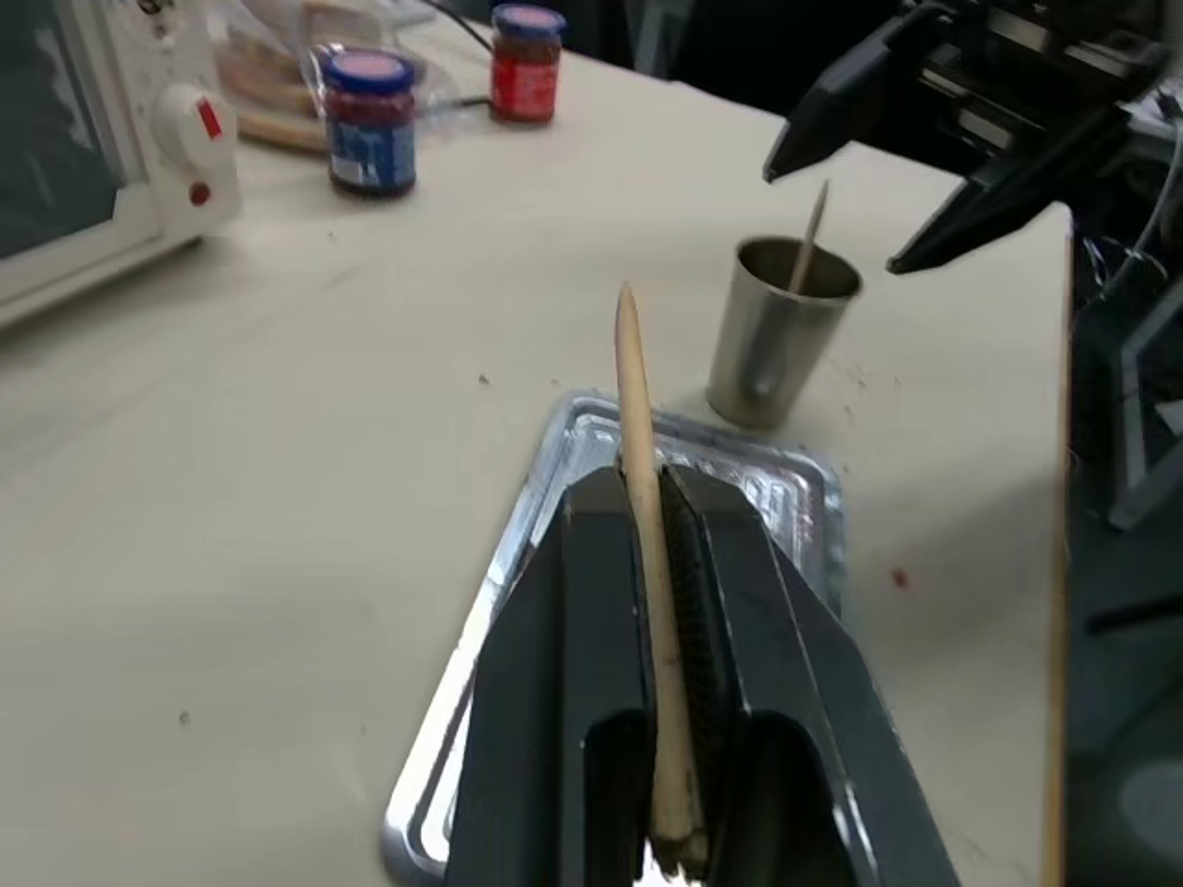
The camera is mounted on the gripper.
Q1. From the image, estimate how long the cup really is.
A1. 9.8 cm

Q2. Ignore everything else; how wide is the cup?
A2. 5.2 cm

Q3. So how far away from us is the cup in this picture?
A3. 34.8 cm

